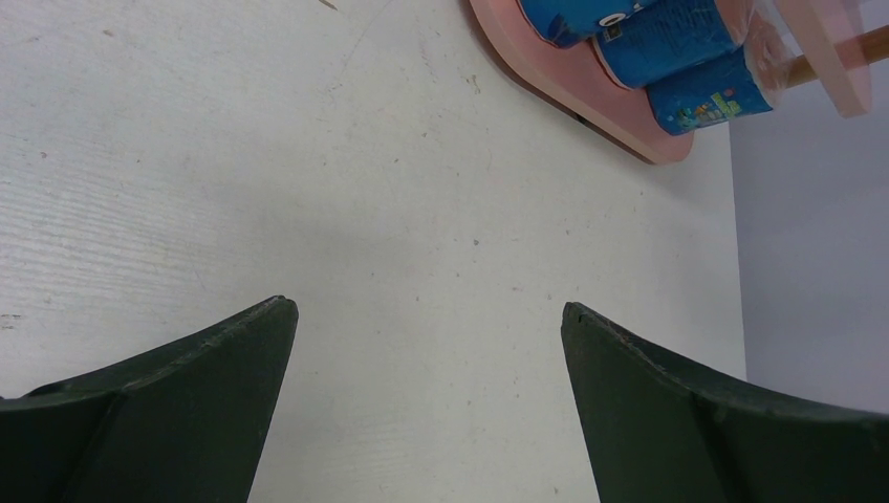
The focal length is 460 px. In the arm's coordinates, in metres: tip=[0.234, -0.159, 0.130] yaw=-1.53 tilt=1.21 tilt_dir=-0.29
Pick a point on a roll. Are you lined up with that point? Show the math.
Roll: pixel (733, 88)
Where the gripper would land, going straight down: (282, 322)
Offset right in the picture ≈ 0.377 m
Offset up in the picture ≈ 0.238 m
Picture right, in the arm's axes = (cos(yaw), sin(yaw)) = (cos(-1.53), sin(-1.53)) = (0.041, -0.999)
Picture up, in the arm's axes = (-sin(yaw), cos(yaw)) = (0.999, 0.041)
Move = offset right × picture right + offset up × picture up = 0.377 × (0.041, -0.999) + 0.238 × (0.999, 0.041) = (0.253, -0.367) m
Goal = tip + move = (0.234, -0.159) + (0.253, -0.367) = (0.487, -0.526) m
Length of the move = √(0.253² + (-0.367)²) = 0.446 m
Lined up (within 0.02 m)? 0.446 ≥ 0.02, so no
